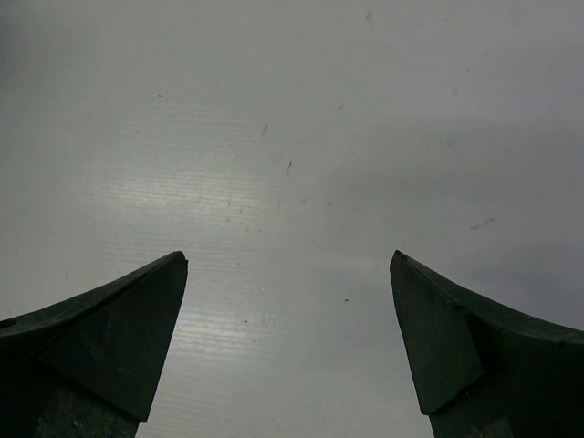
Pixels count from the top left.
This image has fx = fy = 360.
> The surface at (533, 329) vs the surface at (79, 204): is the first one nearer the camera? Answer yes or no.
yes
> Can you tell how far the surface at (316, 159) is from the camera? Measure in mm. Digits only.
280
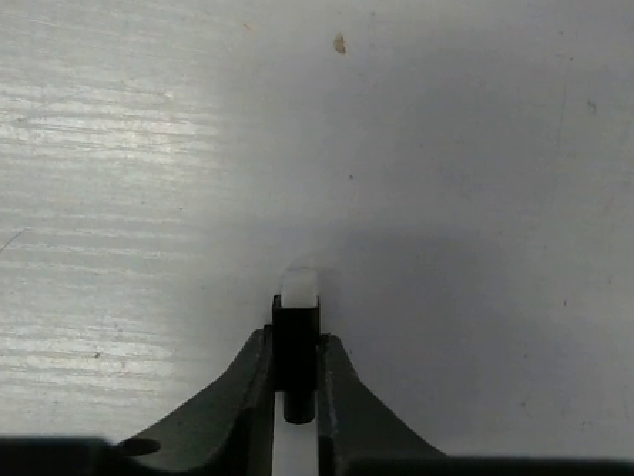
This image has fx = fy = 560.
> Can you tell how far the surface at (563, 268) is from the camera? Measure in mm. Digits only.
154
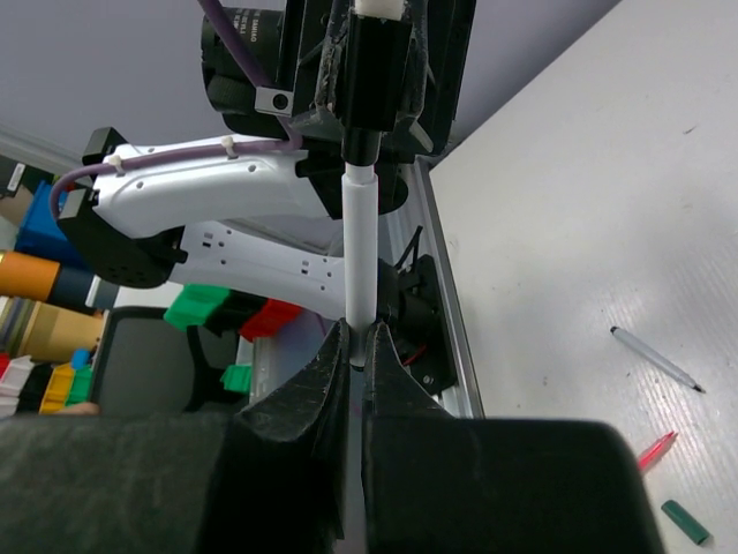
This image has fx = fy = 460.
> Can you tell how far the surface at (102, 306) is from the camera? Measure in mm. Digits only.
891
